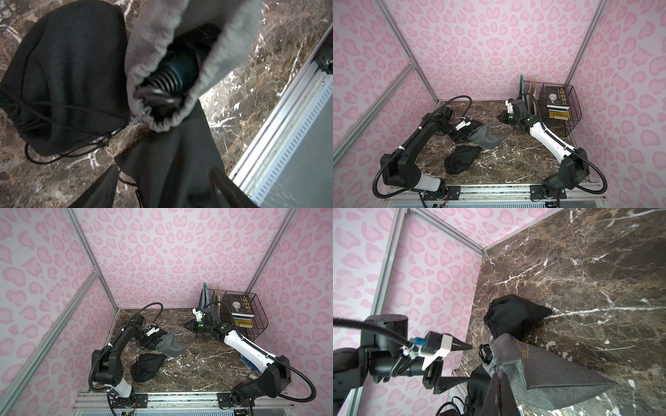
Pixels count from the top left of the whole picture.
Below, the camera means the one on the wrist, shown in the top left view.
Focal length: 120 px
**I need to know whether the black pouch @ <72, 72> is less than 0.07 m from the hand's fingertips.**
No

